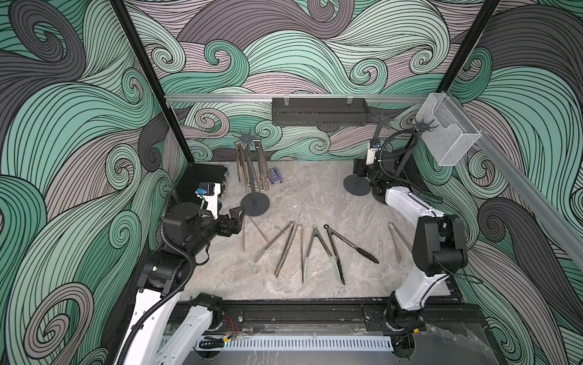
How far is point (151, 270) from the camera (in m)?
0.420
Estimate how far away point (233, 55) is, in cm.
85.4
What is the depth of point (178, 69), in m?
0.895
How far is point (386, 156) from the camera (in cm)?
71.5
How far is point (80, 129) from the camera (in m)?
0.601
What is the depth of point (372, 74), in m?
0.911
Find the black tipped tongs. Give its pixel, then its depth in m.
(332, 234), 0.952 m
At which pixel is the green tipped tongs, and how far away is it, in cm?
(315, 234), 94.9 cm
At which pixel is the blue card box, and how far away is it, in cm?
(275, 177), 114.4 cm
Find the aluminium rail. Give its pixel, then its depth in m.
(372, 97), 0.965 m
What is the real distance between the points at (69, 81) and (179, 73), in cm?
40.5
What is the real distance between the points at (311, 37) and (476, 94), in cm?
62.8
